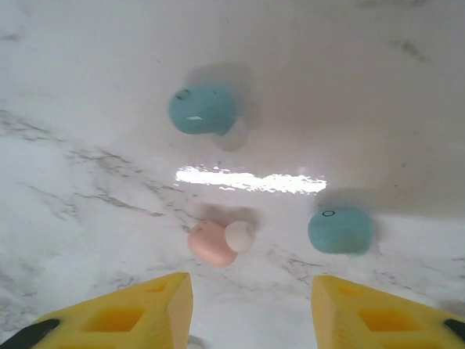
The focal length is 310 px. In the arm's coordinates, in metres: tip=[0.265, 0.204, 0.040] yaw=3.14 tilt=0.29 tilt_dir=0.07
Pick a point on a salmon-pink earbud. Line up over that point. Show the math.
Salmon-pink earbud: pixel (213, 242)
Spot straight below the gripper: (277, 221)
Gap right in the picture ≈ -0.024 m
Gap up in the picture ≈ -0.008 m
Picture right, in the arm's axes = (cos(yaw), sin(yaw)) = (cos(3.14), sin(3.14)) = (-1.000, 0.002)
Picture up, in the arm's axes = (-sin(yaw), cos(yaw)) = (-0.002, -1.000)
Move = gap right × picture right + gap up × picture up = -0.024 × (-1.000, 0.002) + (-0.008) × (-0.002, -1.000) = (0.024, 0.008) m
Target = tip + move = (0.265, 0.204) + (0.024, 0.008) = (0.289, 0.212) m
Distance to move = √(0.024² + 0.008²) = 0.025 m
Already lined up (within 0.02 m)? 0.025 ≥ 0.02, so no
